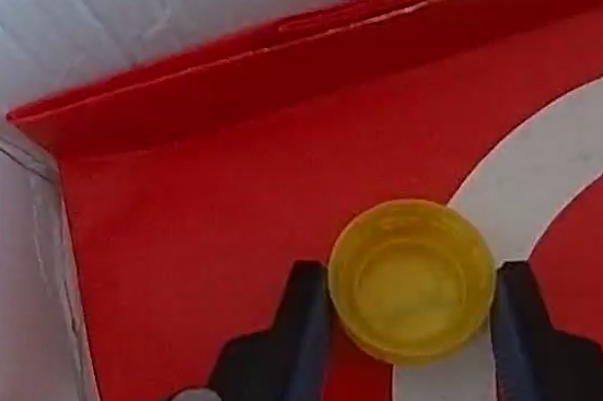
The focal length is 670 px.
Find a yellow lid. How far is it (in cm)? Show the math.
Pixel: (412, 273)
Edges: (411, 200), (411, 363)
Span in the image = 363 − 200 = 163 px
Actual span ≈ 3.1 cm
Distance from the camera = focal length × actual span / span in the image = 670 × 3.1 / 163 = 12.7 cm
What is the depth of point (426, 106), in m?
0.14
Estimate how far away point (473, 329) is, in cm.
11.8
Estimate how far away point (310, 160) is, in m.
0.14
